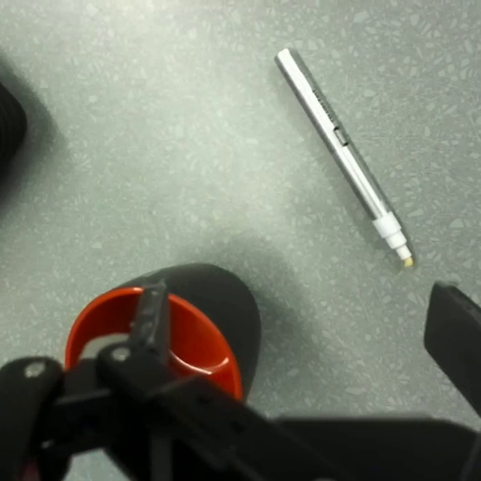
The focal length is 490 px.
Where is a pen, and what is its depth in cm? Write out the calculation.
Location: (346, 154)
Endpoints: (283, 50), (412, 265)
Apparent size = √((412 − 283)² + (265 − 50)²) = 251 px
Physical size ≈ 13.3 cm
Distance = focal length × physical size / apparent size = 490 × 13.3 / 251 = 26.0 cm
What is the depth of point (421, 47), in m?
0.241
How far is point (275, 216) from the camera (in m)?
0.280
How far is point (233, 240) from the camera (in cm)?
29.1
